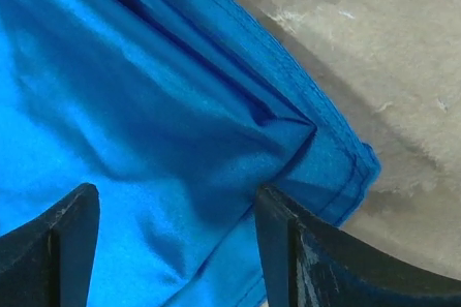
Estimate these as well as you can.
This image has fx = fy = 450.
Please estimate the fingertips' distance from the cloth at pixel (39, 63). Approx. 8.4 cm.
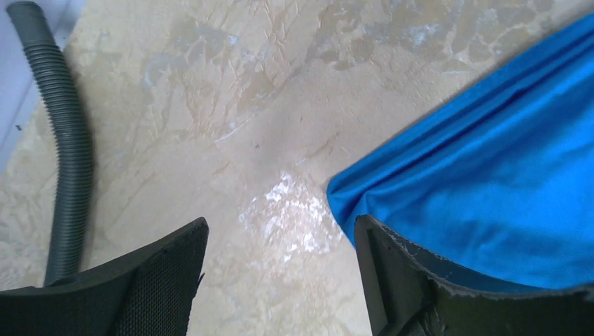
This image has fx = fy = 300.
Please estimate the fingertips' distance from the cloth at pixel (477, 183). Approx. 16.4 cm.
